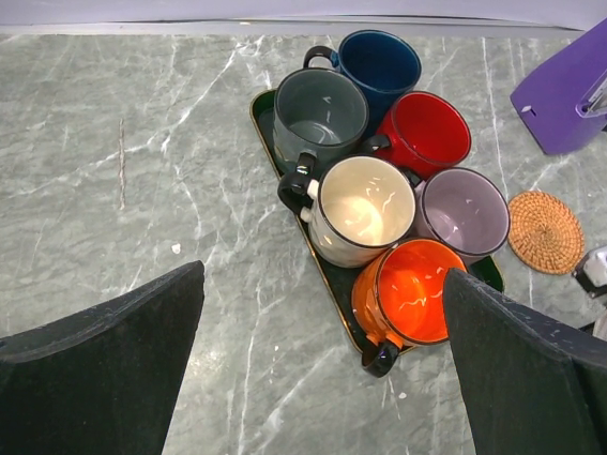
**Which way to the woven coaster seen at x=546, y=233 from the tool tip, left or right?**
right

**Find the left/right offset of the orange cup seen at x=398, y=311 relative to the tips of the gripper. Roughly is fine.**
6 cm to the right

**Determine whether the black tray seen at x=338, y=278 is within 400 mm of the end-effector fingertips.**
yes

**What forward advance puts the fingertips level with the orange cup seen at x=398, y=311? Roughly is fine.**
12 cm

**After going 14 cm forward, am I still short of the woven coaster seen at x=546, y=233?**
yes

